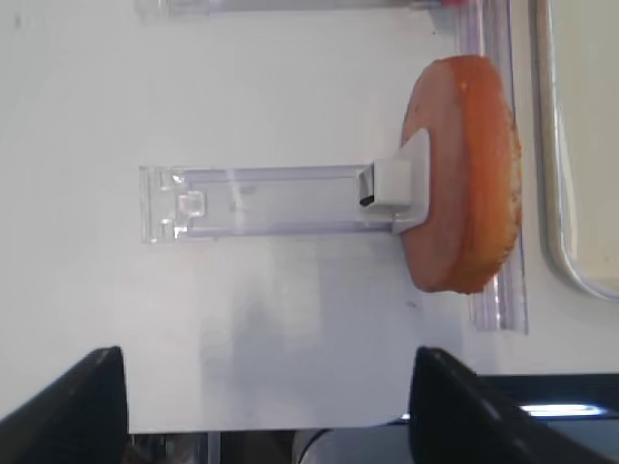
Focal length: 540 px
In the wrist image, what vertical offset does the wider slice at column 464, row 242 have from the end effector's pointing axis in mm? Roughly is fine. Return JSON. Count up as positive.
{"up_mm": 3}
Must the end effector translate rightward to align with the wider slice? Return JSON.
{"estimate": true}
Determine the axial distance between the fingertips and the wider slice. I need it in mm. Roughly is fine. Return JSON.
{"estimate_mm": 69}
